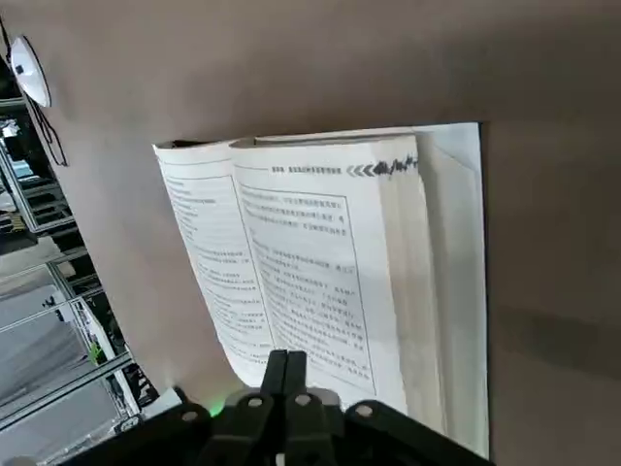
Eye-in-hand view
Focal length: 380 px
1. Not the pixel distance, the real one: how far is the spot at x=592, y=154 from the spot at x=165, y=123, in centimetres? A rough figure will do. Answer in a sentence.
The direct distance between the spot at x=592, y=154 and the spot at x=165, y=123 works out to 37 centimetres.
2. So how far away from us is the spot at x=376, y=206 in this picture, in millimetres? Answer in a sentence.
The spot at x=376, y=206 has a depth from the camera of 162 millimetres.
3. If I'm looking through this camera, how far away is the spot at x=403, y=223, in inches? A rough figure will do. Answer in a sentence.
The distance between the lens and the spot at x=403, y=223 is 6 inches.
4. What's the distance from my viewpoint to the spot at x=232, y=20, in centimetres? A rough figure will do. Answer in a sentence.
In camera coordinates, the spot at x=232, y=20 has a depth of 24 centimetres.
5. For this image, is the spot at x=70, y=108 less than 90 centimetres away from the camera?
Yes.
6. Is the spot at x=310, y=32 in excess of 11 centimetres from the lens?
Yes.
